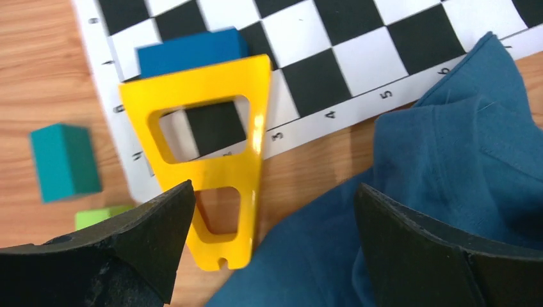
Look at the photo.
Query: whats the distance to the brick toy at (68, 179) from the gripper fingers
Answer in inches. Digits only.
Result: 5.5
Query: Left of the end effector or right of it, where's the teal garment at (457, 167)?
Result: right
